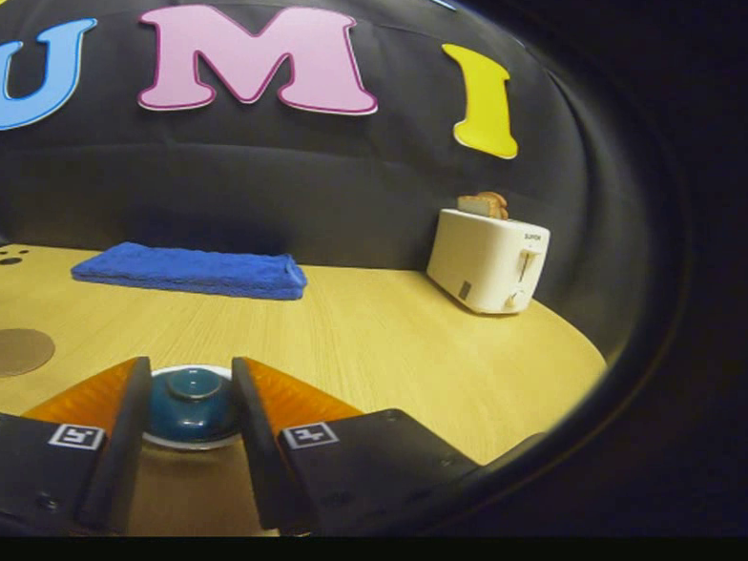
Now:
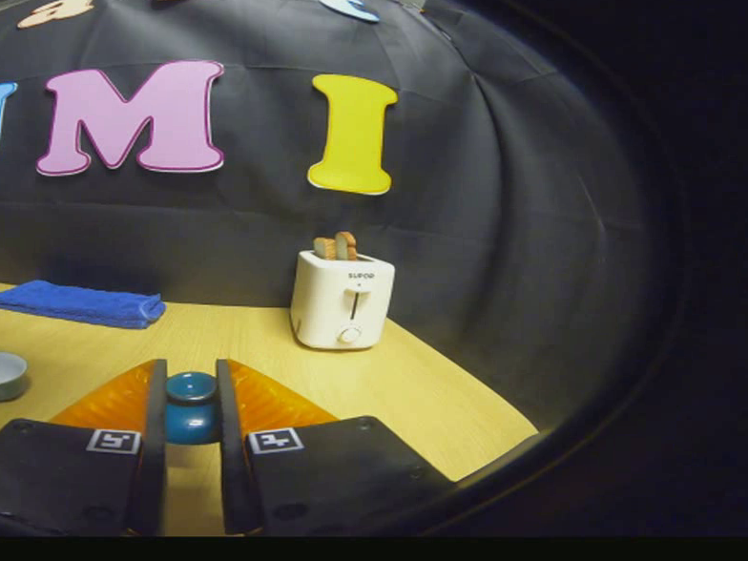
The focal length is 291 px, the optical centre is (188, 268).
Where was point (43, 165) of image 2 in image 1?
[148, 99]
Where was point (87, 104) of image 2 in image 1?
[202, 36]
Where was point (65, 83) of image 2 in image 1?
[166, 16]
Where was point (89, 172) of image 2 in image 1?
[213, 107]
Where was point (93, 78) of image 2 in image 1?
[205, 12]
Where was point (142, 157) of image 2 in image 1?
[284, 94]
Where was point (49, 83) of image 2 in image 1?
[144, 16]
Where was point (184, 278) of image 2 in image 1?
[317, 236]
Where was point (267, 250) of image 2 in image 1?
[409, 207]
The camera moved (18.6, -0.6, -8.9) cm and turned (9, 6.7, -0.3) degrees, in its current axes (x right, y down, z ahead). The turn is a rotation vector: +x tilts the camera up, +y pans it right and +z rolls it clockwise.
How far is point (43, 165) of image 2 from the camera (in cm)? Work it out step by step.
Same point in image 1: (148, 99)
Lens distortion: too large to triangulate
Depth by eye ≈ 50.5 cm
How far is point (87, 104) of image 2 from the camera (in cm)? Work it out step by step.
Same point in image 1: (202, 36)
Lens distortion: too large to triangulate
Depth by eye ≈ 45.0 cm
